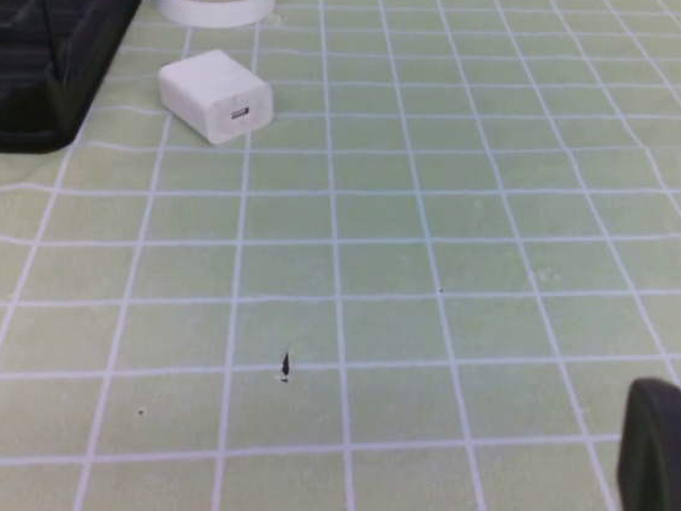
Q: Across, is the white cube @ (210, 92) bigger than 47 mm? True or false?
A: true
